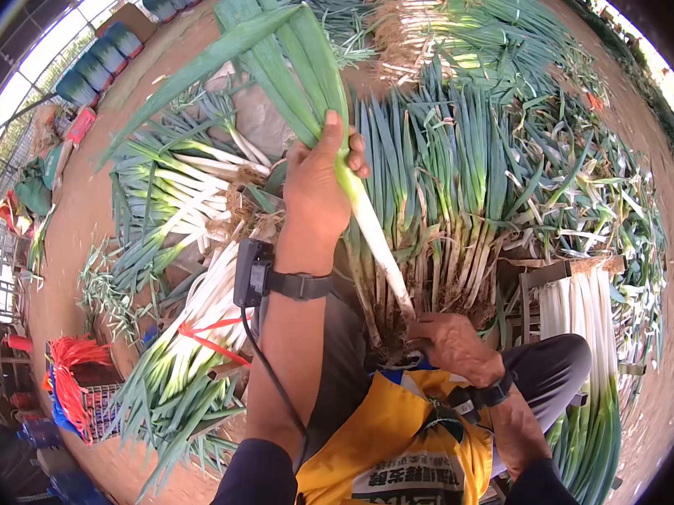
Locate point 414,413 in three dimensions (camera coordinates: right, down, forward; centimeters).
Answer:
(12.9, 26.4, 35.3)

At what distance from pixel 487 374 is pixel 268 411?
0.286 m

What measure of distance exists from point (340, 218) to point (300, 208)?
49mm

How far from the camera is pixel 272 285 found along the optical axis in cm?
24.4

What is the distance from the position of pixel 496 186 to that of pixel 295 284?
0.748m

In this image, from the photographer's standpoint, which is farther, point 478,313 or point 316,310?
point 478,313

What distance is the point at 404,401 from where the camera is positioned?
359 mm

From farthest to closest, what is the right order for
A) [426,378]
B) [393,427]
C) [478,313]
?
[478,313] → [426,378] → [393,427]

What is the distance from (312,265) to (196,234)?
74.9 centimetres

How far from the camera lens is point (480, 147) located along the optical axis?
0.716 meters

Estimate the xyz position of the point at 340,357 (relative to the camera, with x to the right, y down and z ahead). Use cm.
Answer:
(0.6, 13.6, 31.7)

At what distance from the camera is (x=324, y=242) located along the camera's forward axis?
244 mm

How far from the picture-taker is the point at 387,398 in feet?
1.157

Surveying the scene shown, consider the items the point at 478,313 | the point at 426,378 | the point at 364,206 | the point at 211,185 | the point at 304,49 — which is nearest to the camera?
the point at 304,49

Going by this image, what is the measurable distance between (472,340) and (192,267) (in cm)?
92.7

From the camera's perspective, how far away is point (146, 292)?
87.3 cm

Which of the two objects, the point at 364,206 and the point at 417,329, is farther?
the point at 417,329

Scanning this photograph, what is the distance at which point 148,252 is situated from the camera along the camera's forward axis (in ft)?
2.731

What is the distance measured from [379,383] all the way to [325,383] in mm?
101

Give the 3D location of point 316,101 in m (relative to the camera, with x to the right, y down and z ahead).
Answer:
(-0.019, -0.150, 0.227)

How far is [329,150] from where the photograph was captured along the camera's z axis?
22.7 centimetres

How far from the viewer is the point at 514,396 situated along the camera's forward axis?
0.851 feet

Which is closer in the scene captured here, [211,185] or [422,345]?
[422,345]
